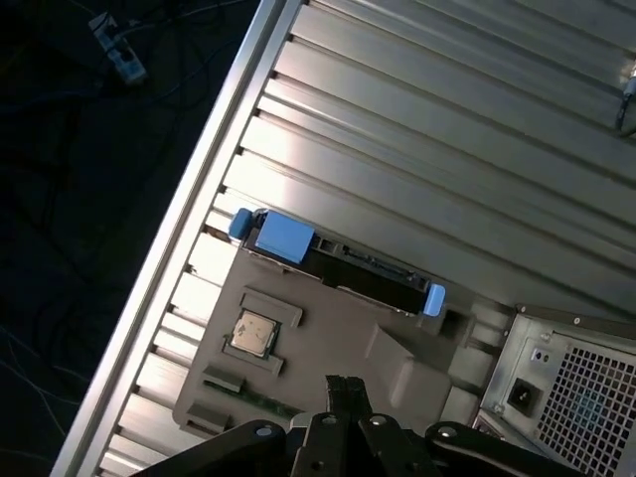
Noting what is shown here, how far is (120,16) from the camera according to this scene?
1.193 metres

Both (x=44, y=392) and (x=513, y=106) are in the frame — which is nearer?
(x=513, y=106)

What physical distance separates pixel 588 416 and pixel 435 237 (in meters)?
0.179

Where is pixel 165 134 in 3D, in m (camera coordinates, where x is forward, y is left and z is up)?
(1.177, 0.459, 0.328)

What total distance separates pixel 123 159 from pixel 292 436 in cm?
123.9

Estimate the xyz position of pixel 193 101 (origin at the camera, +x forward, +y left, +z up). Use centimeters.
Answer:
(118.9, 37.9, 43.1)

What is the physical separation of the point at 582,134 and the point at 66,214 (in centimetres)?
126.8

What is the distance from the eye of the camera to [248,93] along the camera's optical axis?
37.0 cm

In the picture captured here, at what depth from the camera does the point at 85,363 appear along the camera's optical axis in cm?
115.6

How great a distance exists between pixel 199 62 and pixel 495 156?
1.090m

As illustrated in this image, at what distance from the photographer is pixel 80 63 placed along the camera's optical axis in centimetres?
117.2

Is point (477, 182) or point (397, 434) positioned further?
point (477, 182)

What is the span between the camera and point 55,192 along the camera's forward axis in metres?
1.153

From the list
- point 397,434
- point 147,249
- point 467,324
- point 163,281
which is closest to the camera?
point 397,434

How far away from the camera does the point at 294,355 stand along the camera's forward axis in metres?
0.354

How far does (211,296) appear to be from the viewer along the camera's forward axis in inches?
14.25

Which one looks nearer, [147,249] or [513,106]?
[513,106]

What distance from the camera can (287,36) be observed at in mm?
376

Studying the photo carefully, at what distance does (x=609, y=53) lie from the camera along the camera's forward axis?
1.254 feet

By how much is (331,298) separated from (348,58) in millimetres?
229

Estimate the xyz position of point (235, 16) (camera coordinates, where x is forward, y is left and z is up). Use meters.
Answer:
(1.213, 0.258, 0.708)

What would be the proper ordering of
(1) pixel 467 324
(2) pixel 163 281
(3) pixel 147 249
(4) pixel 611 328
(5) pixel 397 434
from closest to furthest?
(5) pixel 397 434, (4) pixel 611 328, (1) pixel 467 324, (2) pixel 163 281, (3) pixel 147 249

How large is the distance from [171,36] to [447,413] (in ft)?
4.229
